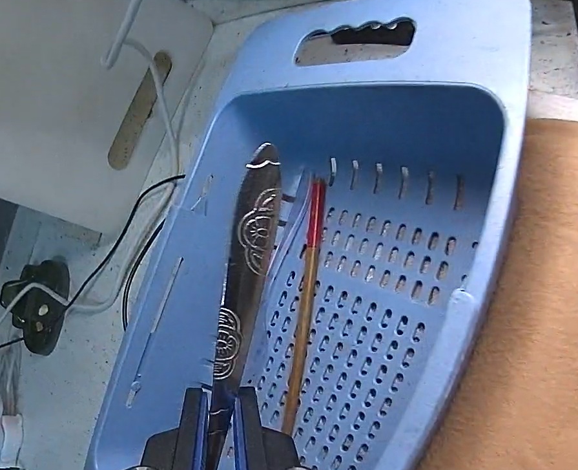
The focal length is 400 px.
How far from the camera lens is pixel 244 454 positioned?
84mm

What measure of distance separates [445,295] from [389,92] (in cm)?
10.0

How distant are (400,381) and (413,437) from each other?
0.087 meters

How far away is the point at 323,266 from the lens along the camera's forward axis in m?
0.244

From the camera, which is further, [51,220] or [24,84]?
[51,220]

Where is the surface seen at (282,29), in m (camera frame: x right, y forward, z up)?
(0.001, 0.226, 0.128)

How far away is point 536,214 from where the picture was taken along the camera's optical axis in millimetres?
156

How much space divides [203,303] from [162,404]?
0.076 m

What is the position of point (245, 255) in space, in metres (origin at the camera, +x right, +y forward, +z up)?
(-0.011, 0.102, -0.005)

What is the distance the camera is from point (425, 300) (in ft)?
0.643

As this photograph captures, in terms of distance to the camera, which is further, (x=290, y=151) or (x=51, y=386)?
(x=51, y=386)

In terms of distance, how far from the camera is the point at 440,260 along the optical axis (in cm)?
19.9

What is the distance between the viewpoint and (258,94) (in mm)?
220

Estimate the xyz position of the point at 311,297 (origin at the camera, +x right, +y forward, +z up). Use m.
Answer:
(0.014, 0.240, -0.038)

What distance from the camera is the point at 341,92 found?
18.3 cm

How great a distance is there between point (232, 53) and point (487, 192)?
30.5 cm

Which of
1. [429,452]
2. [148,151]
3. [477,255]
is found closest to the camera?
[477,255]

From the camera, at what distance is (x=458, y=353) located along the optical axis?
10.9 cm

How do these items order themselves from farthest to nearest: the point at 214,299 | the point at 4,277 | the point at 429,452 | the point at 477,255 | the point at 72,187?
the point at 4,277
the point at 72,187
the point at 214,299
the point at 429,452
the point at 477,255

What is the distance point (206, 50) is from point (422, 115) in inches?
13.15

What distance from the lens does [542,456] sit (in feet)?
0.387

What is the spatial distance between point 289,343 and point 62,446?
34.9cm

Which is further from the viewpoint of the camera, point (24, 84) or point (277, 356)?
point (24, 84)
